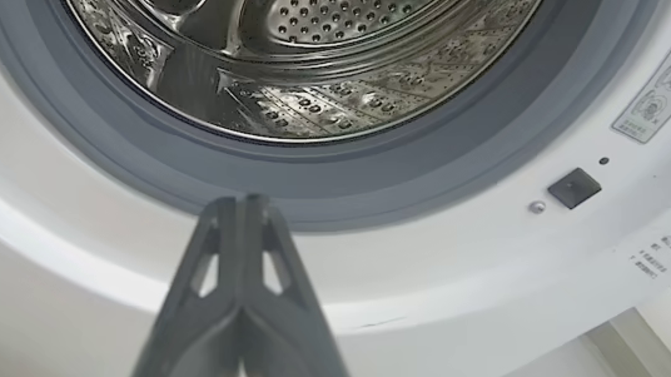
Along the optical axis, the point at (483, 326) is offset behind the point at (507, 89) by 0.06 meters.
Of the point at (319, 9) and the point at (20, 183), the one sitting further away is the point at (319, 9).
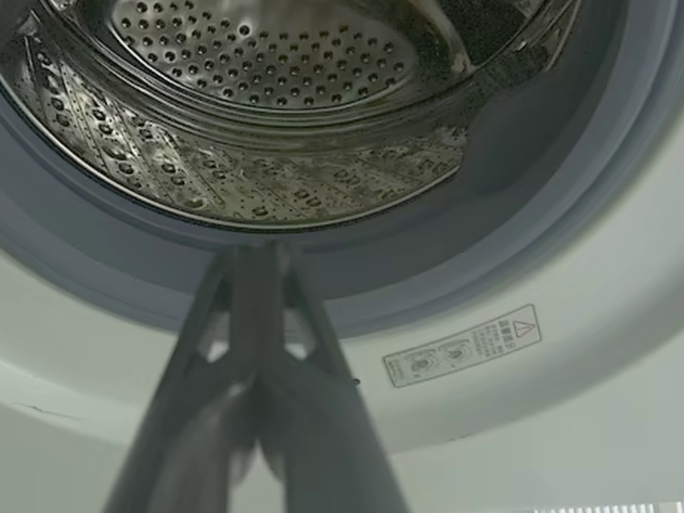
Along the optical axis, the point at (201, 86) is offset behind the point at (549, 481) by 0.30 meters.
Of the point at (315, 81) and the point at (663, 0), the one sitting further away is the point at (315, 81).
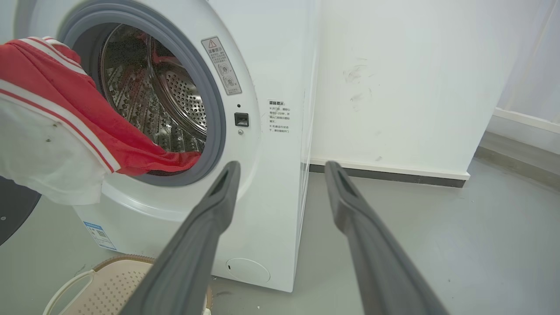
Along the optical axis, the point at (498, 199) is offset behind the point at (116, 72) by 0.31 meters.
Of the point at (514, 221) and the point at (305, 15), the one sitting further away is the point at (514, 221).
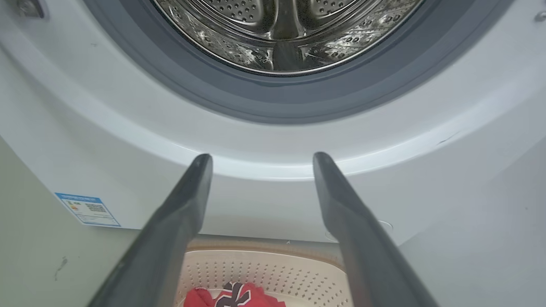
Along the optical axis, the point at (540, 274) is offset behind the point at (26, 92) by 0.32 meters.
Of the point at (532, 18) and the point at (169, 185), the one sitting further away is the point at (169, 185).
